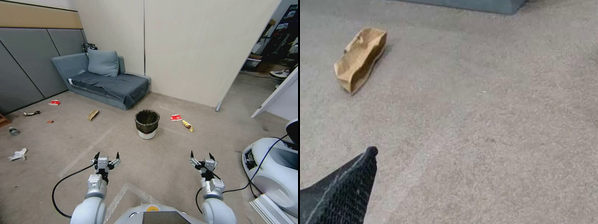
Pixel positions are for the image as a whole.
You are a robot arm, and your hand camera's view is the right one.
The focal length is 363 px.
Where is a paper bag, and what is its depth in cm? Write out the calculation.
Pixel: (358, 58)
Edges: (341, 86), (379, 29)
Apparent size = √((379 − 341)² + (86 − 29)²) = 69 px
Real size ≈ 18.9 cm
Distance = focal length × real size ÷ apparent size = 363 × 18.9 ÷ 69 = 99.4 cm
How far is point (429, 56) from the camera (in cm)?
106.5
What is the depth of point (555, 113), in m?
0.797
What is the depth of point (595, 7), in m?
1.069
